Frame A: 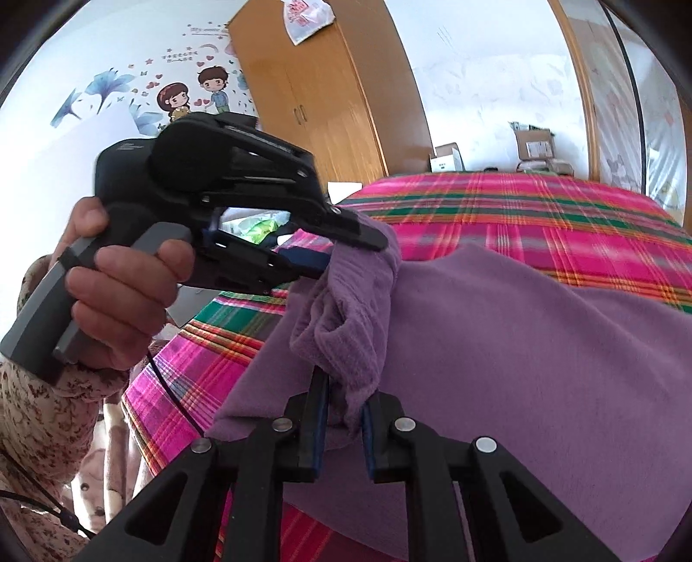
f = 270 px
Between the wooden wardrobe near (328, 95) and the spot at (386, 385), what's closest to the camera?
spot at (386, 385)
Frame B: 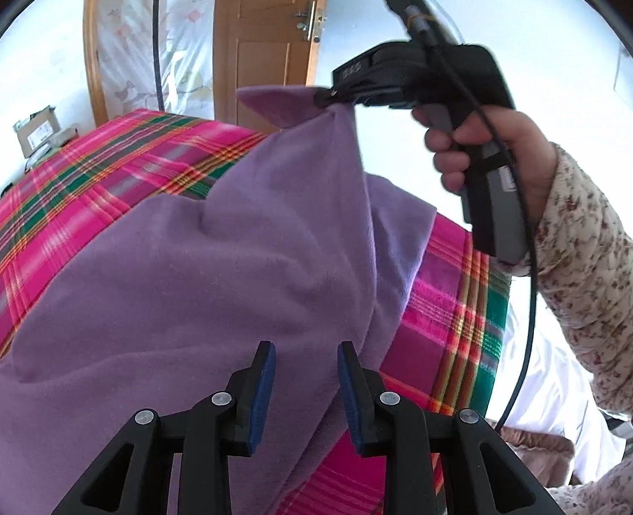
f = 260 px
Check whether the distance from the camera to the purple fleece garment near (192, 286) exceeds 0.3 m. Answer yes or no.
No
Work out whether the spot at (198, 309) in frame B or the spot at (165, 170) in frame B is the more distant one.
spot at (165, 170) in frame B
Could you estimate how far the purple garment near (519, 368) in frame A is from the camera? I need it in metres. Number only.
0.130
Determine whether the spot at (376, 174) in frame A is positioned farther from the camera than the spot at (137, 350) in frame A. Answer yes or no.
Yes
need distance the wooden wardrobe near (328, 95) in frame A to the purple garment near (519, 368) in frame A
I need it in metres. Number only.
1.317
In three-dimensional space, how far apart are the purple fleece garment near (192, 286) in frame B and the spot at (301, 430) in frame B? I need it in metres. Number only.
0.097
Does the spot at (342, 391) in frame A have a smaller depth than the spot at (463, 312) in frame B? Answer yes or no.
Yes
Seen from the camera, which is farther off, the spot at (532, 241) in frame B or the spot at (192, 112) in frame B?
spot at (192, 112) in frame B
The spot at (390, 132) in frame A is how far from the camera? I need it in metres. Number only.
1.056
